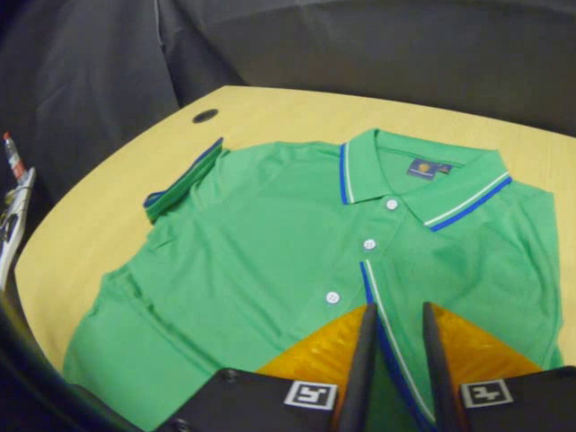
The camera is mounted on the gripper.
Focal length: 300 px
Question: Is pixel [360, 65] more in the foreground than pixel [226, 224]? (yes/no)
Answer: no

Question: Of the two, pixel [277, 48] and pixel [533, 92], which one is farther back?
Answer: Pixel [277, 48], by depth.

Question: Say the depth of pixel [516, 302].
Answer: Depth: 5.2 inches.

